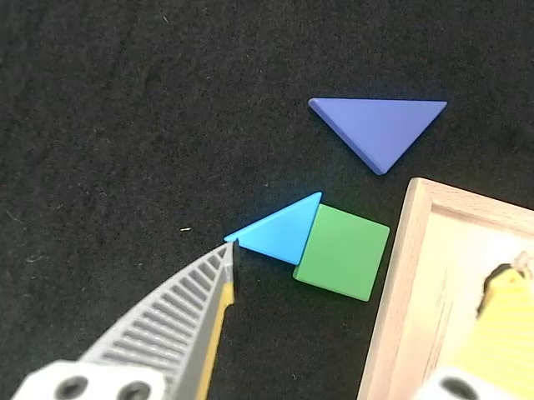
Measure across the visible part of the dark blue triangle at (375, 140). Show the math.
Actual size ≈ 3.3 cm
Edges: (375, 173), (377, 99)
Size in pixels = √((377 − 375)² + (173 − 99)²) = 74 px
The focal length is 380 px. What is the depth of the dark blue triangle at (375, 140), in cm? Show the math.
Distance = focal length × actual size ÷ size in pixels = 380 × 3.3 ÷ 74 = 16.9 cm
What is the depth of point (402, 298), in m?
0.174
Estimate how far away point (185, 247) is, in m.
0.164
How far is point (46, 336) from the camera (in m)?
0.155
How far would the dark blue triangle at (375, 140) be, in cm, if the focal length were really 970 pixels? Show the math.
Distance = focal length × actual size ÷ size in pixels = 970 × 3.3 ÷ 74 = 43.3 cm
